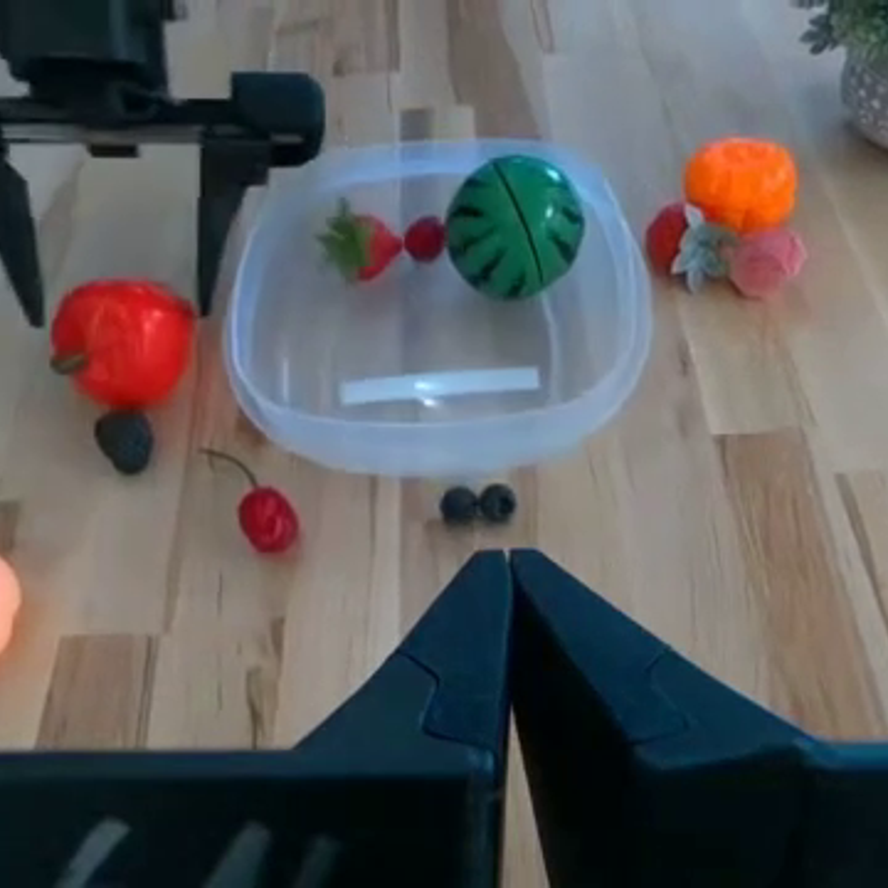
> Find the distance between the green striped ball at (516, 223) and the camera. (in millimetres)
That's 336 millimetres.
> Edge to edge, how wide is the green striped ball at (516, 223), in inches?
That'd be about 2.4 inches.
